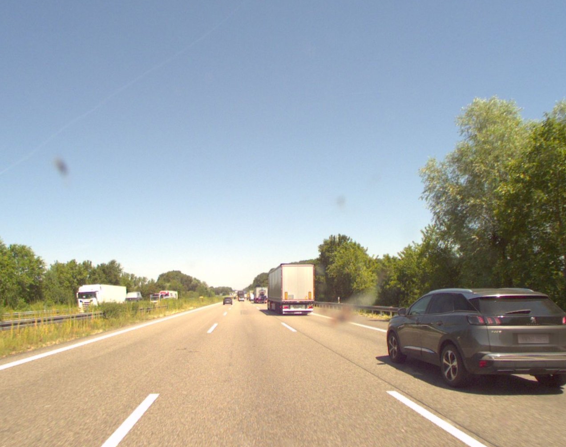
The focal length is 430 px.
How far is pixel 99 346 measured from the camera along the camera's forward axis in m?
12.7

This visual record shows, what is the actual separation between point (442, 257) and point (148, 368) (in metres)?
22.8

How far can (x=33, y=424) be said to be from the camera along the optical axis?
459 centimetres

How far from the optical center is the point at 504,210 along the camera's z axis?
20718mm

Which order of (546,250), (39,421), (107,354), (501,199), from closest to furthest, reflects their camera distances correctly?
(39,421) → (107,354) → (501,199) → (546,250)

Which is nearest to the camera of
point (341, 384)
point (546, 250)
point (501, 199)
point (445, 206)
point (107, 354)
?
point (341, 384)

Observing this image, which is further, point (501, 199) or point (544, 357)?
point (501, 199)

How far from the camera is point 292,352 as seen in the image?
36.6 ft

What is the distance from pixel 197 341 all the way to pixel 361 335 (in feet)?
20.4

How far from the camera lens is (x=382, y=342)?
13802 millimetres

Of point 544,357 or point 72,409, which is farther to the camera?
point 544,357

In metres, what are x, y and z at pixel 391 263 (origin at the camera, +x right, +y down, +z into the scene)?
(8.69, 3.43, 36.49)

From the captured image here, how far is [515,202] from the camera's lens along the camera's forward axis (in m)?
18.9

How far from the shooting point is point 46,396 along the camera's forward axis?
6.08 m

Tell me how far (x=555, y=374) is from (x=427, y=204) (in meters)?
19.3

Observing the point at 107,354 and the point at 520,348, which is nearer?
the point at 520,348

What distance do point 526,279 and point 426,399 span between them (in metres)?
16.0

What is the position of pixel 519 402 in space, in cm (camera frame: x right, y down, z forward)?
(324, 246, 604)

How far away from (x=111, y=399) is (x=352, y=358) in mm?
6030

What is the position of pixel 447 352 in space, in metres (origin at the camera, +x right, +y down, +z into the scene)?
(2.80, 2.22, 7.54)

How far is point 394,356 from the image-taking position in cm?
1041

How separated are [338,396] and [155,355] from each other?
6187 millimetres

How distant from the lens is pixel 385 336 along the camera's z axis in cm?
1596
